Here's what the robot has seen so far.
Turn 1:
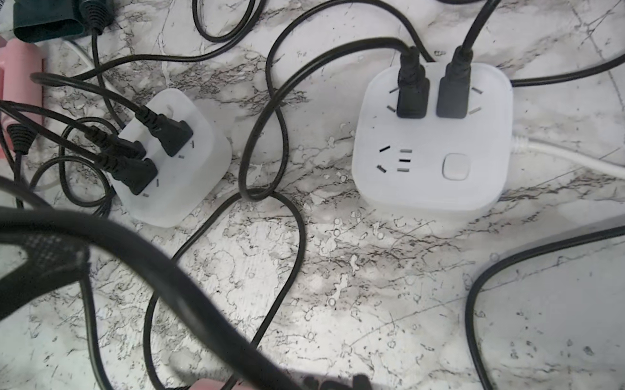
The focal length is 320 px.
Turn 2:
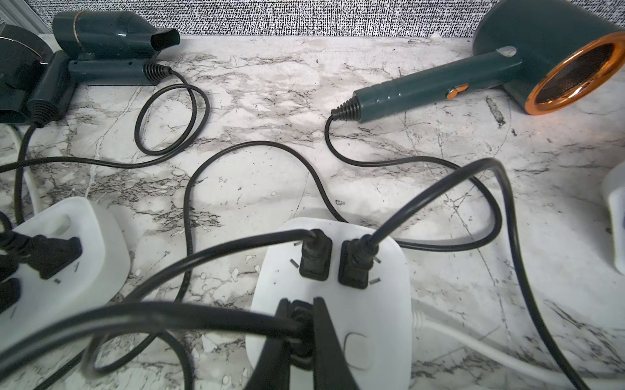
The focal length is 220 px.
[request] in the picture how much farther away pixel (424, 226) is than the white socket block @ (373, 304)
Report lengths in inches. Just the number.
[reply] 2.1
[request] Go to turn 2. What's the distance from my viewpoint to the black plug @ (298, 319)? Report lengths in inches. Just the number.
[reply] 3.3
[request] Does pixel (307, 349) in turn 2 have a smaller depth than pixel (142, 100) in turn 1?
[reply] yes
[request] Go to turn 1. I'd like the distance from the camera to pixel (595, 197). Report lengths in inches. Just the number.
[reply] 7.4
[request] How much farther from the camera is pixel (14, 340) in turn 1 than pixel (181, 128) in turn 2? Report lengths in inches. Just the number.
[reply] 2.2
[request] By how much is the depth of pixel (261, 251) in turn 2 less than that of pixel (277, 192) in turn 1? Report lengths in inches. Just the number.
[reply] 3.1
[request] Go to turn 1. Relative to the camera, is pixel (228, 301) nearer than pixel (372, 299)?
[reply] no
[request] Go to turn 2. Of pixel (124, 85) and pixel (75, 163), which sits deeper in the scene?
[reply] pixel (124, 85)
